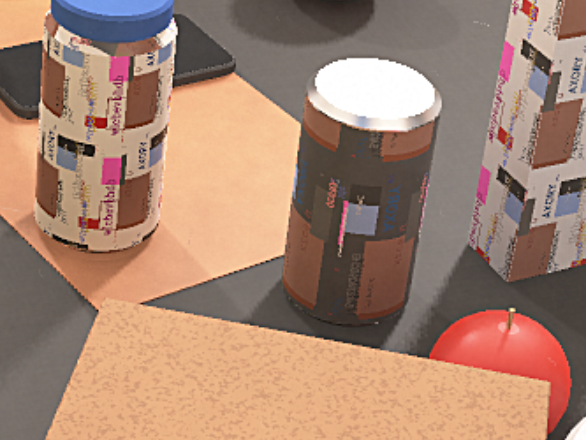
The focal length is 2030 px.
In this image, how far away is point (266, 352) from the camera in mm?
858

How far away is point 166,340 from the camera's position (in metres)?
0.86

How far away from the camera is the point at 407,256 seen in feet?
3.31

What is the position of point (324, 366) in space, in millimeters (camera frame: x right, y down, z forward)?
(13, 61, 855)

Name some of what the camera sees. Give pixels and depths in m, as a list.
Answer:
- jar [104,106]: 0.995 m
- can [359,190]: 0.974 m

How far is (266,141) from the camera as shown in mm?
1162

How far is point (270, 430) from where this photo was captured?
2.678 ft

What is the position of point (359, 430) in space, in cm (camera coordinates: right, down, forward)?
(2.7, 8.4, 82.3)

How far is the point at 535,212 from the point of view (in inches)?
41.40

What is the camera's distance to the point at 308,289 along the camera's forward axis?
101.4 cm

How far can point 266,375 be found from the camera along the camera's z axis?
84.5cm
